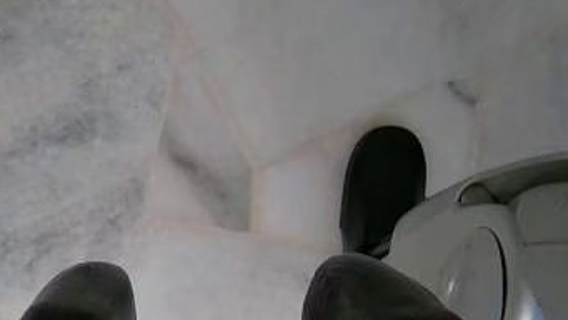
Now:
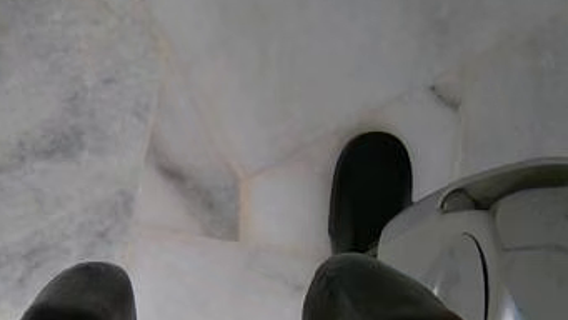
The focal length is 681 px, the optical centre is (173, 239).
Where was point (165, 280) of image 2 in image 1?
[175, 270]
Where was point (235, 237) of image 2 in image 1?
[246, 228]
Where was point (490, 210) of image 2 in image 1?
[510, 205]
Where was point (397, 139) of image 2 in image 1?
[412, 134]
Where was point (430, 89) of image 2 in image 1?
[448, 84]
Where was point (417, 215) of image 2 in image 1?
[432, 210]
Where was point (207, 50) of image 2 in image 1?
[223, 39]
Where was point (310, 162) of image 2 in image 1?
[324, 155]
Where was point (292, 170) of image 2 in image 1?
[305, 163]
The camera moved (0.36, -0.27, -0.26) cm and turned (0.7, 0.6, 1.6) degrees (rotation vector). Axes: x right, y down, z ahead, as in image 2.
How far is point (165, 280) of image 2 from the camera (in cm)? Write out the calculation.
Same point in image 1: (175, 270)
Lens distortion: small
With the camera's turn undone = (175, 270) rotated by (-0.7, -0.6, -1.6) degrees = (169, 278)
Parallax in x = 169 - 165 = 4 px, too small to triangulate
Depth ~ 66.9 cm
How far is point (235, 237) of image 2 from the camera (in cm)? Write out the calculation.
Same point in image 1: (246, 228)
Lens distortion: small
With the camera's turn undone = (246, 228) rotated by (-0.7, -0.6, -1.6) degrees = (239, 234)
Parallax in x = 239 - 235 = 4 px, too small to triangulate
Depth ~ 66.0 cm
